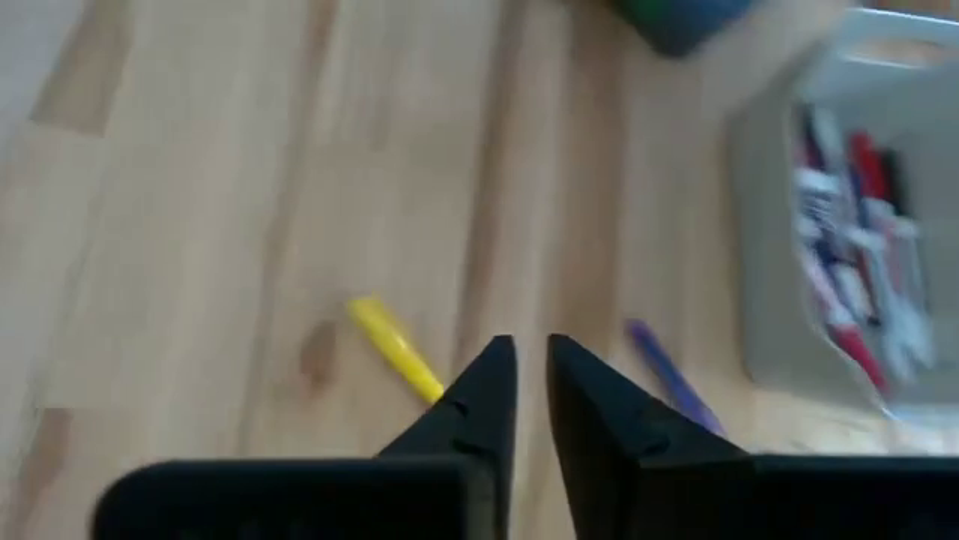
Working left-to-right across the frame, which of the yellow marker at (370, 314) and the purple highlighter at (678, 395) gets handled last, the purple highlighter at (678, 395) or the yellow marker at (370, 314)?
A) the purple highlighter B) the yellow marker

A)

Pushing the purple highlighter at (678, 395) in a straight line until it touches the yellow marker at (370, 314): which way does the purple highlighter at (678, 395) travel in the camera's view, right or left?
A) right B) left

B)

